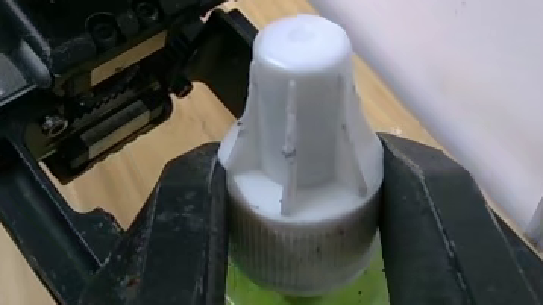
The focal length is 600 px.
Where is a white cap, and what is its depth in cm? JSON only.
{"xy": [301, 157], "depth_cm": 8.0}
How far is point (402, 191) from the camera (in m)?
0.08
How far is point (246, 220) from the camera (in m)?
0.09
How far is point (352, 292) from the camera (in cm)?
9.4
